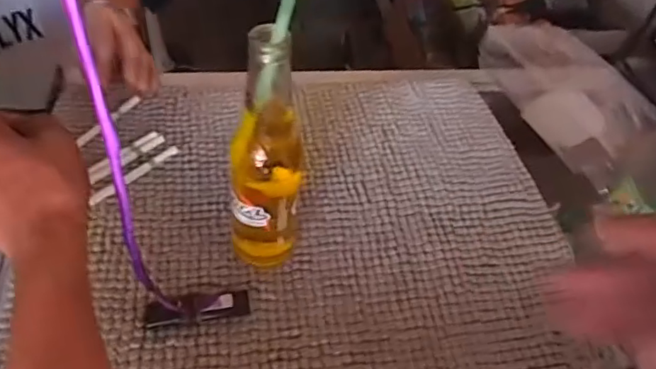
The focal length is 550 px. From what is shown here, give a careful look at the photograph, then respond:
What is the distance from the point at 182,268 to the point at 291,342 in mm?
116

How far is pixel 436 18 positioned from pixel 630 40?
1.262 ft

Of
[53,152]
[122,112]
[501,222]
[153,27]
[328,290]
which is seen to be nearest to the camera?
[53,152]

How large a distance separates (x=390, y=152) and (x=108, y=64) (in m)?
0.301

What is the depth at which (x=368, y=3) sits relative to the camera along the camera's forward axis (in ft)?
5.605

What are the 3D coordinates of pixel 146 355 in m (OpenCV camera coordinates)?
(-0.138, 0.130, 0.414)

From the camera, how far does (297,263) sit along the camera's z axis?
47.9 cm

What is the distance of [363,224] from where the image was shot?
0.513 metres

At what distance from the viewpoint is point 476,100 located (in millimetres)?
641

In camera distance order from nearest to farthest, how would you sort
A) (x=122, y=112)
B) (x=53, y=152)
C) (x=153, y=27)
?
(x=53, y=152)
(x=122, y=112)
(x=153, y=27)

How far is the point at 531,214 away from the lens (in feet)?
1.749

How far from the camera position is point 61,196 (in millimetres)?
374

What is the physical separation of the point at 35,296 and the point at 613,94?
576 millimetres

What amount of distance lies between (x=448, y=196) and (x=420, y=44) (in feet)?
2.587

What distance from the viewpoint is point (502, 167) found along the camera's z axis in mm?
571

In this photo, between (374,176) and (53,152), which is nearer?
(53,152)

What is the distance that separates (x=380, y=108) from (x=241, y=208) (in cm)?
26.1

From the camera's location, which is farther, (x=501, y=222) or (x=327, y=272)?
(x=501, y=222)

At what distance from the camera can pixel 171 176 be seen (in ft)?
1.741

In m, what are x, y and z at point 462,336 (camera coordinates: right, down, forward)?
(0.109, 0.124, 0.447)

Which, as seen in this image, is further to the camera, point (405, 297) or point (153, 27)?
point (153, 27)

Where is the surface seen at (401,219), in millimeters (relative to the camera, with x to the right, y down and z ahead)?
(70, 34, 519)

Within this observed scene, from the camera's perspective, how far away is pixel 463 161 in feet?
1.900
